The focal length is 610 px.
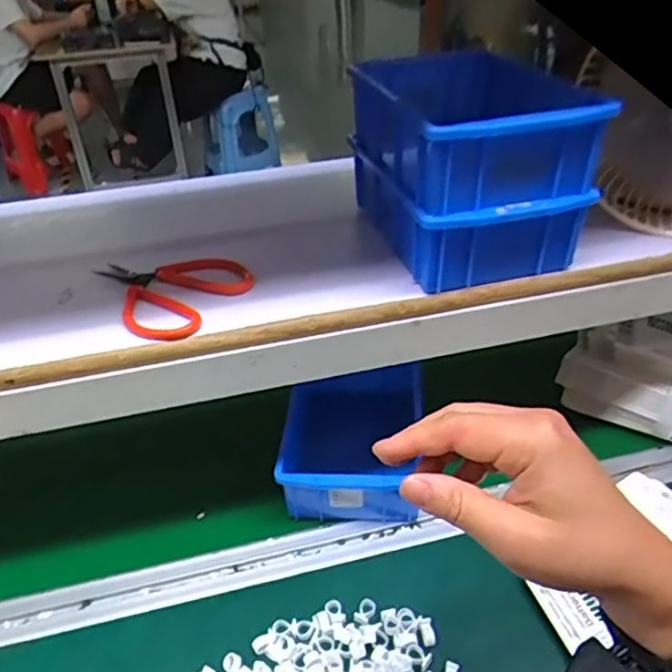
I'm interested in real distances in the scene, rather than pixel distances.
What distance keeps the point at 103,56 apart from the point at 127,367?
8.430ft

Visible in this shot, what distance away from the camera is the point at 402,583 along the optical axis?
49.2cm

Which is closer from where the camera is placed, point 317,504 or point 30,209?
point 317,504

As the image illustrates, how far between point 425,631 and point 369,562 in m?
0.072

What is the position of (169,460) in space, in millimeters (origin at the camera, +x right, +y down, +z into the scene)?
(-223, 167, 821)

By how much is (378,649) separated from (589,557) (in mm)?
243

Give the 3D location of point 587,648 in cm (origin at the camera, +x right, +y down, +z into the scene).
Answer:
(11.7, 14.5, 28.4)

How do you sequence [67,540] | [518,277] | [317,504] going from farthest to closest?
[67,540] → [317,504] → [518,277]

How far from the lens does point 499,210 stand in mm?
408

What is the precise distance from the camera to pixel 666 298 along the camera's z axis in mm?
491

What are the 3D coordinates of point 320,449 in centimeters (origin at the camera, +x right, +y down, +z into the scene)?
(-1.8, 13.3, 71.7)

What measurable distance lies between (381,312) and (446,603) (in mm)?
234

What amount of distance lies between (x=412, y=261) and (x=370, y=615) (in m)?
0.275

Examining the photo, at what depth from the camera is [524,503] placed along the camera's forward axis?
277mm

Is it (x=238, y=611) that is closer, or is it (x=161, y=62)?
(x=238, y=611)

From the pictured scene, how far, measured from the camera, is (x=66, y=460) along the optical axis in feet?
2.678

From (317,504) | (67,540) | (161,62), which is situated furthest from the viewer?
(161,62)

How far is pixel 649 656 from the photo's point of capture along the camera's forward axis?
28.3cm

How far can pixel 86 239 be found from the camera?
63.4 cm

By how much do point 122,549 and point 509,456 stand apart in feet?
1.457

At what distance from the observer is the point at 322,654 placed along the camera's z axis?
0.450 m

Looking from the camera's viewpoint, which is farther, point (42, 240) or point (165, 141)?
point (165, 141)

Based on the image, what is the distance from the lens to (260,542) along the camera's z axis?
54.4 cm
